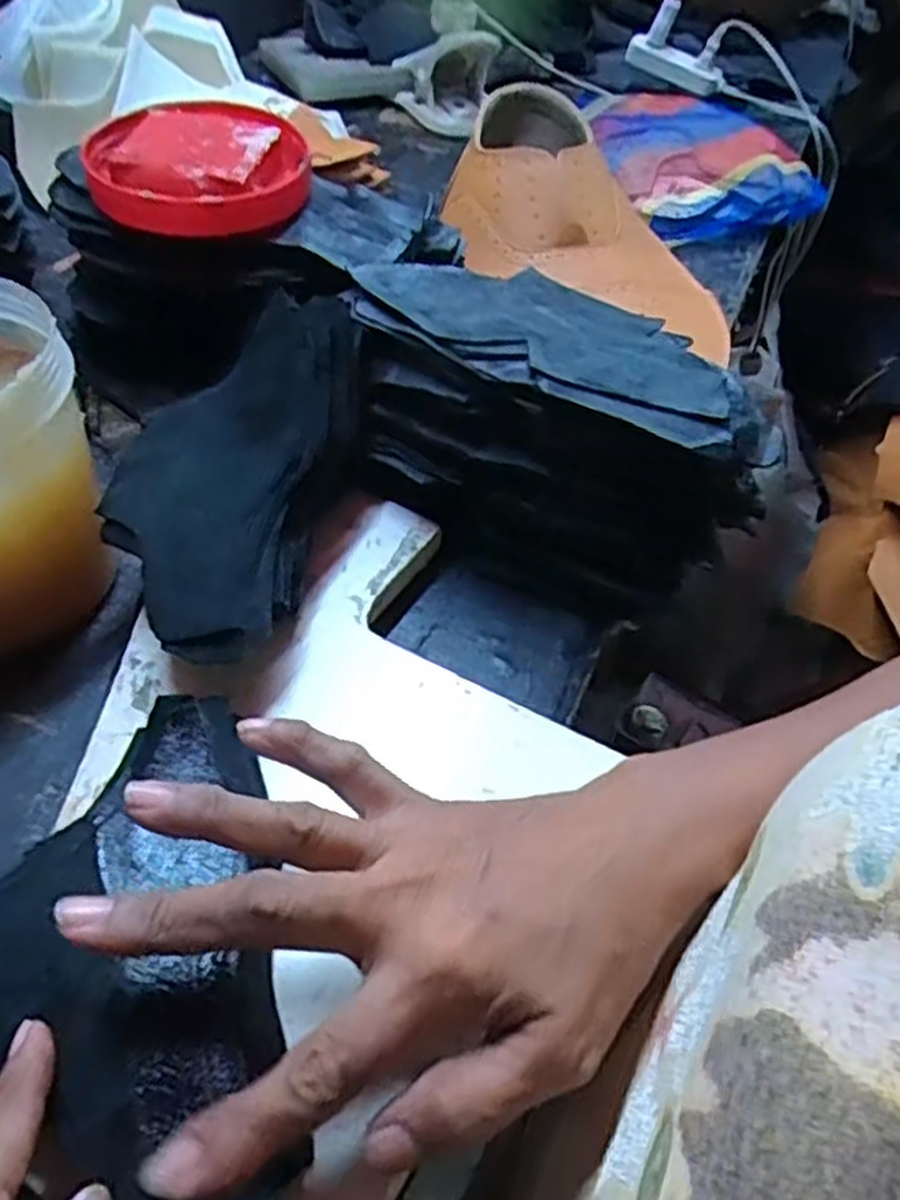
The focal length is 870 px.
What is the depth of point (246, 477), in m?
0.365
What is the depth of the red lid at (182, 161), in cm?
47.4
